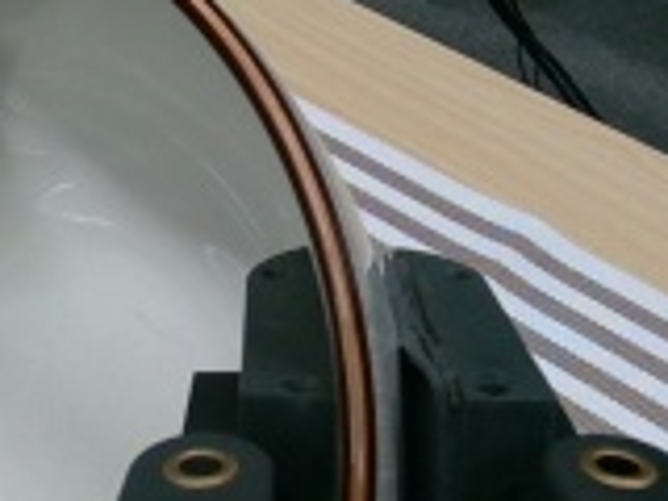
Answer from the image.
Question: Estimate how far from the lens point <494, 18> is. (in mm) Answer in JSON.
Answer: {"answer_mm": 1770}

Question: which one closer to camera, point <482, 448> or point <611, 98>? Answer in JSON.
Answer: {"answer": "point <482, 448>"}

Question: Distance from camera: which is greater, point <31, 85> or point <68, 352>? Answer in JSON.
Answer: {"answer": "point <68, 352>"}

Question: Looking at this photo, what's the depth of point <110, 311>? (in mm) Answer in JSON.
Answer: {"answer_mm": 125}

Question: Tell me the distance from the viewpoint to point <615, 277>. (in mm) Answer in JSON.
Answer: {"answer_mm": 412}

